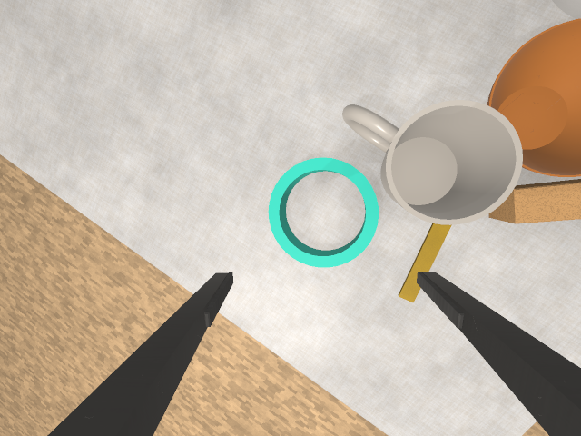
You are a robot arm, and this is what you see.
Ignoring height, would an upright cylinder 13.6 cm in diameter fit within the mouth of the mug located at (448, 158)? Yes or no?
no

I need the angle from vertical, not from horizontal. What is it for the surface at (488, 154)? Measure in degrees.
~2 degrees

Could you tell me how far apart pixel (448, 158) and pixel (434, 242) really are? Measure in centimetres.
~7.3 cm

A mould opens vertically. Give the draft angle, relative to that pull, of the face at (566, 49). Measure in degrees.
~26 degrees

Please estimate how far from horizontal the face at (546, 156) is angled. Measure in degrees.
~59 degrees

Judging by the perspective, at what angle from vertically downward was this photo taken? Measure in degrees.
~15 degrees

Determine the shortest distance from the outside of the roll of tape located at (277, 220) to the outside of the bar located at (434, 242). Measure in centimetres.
~4.4 cm

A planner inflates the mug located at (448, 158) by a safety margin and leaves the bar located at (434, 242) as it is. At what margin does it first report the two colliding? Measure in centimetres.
~0.8 cm

